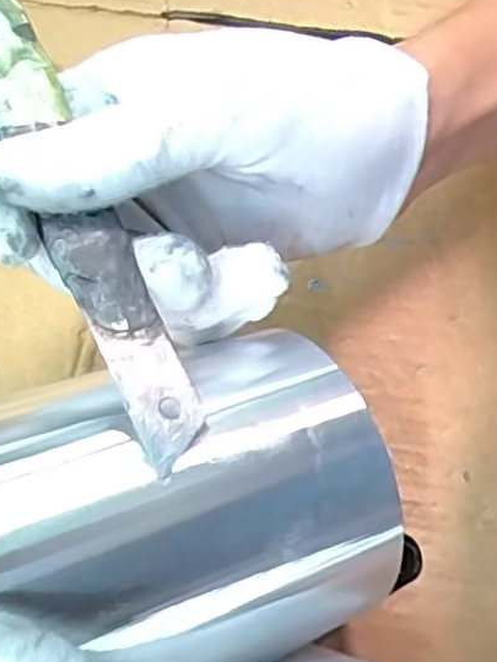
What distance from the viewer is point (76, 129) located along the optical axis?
0.562 ft

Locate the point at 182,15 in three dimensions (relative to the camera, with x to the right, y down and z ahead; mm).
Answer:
(-33, -159, 347)

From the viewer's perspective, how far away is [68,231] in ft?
0.56

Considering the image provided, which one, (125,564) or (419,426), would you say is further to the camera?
(419,426)

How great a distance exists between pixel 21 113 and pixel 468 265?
0.20 m

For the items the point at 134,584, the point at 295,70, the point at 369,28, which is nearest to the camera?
the point at 134,584

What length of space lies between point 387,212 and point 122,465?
0.364 ft

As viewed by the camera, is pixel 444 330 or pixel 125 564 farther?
pixel 444 330

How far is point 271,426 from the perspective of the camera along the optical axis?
0.20 metres

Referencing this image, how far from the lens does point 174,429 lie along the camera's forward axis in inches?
6.37

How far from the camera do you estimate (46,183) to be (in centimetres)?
15.8

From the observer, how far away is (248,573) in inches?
7.07

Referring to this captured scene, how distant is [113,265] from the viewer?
0.561 ft

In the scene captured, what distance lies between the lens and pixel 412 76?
0.649 ft

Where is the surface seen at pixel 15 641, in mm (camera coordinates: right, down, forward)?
(-41, 55, 126)

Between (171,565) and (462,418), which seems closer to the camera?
(171,565)

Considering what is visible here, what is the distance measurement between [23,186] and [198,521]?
0.298 ft

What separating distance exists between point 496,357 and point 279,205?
5.09 inches

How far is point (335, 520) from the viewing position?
0.636 feet

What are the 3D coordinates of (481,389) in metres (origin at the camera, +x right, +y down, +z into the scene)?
(0.090, 0.022, 0.279)

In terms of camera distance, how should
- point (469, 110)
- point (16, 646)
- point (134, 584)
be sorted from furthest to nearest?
point (469, 110), point (134, 584), point (16, 646)

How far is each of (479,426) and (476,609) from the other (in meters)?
0.07
